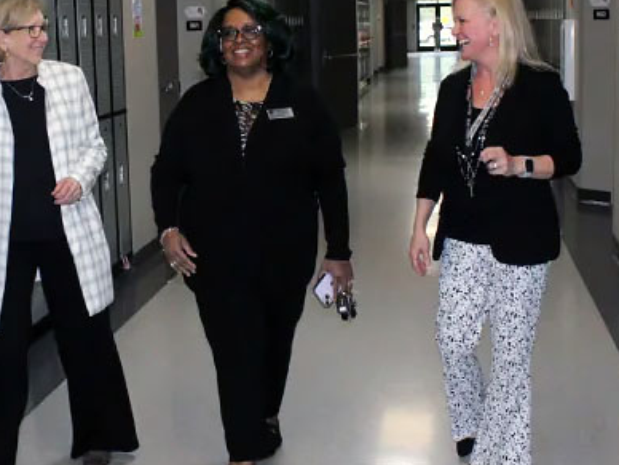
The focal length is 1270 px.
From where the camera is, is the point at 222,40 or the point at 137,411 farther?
the point at 137,411

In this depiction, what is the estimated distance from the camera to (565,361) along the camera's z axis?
17.5ft

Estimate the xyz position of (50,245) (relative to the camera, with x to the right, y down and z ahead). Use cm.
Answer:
(-77, 4, 375)

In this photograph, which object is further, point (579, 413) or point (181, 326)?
point (181, 326)

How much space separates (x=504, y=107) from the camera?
11.7 ft

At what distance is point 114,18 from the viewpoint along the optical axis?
7.39 m

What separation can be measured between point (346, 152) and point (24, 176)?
35.0ft

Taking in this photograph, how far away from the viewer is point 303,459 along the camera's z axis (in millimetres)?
4160

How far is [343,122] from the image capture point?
17.3 metres

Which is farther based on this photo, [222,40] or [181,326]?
[181,326]

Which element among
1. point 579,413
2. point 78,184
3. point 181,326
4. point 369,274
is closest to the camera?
point 78,184

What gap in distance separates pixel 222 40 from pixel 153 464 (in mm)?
1408

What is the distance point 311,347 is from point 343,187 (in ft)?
6.24

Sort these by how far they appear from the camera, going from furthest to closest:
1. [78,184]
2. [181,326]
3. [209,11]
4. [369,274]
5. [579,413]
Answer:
[209,11]
[369,274]
[181,326]
[579,413]
[78,184]

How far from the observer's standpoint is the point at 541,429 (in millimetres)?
4455

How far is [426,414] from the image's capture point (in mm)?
4634

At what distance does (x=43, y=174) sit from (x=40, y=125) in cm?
15

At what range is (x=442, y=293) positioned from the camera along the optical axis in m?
3.71

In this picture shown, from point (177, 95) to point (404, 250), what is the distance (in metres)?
2.72

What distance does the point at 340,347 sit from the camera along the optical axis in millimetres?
5609

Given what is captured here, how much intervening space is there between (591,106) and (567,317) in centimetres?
443

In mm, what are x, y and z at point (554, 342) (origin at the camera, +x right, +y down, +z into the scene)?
(1078, 485, 5640)

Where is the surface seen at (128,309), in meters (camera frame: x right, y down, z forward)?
(-0.93, 0.39, 6.46)
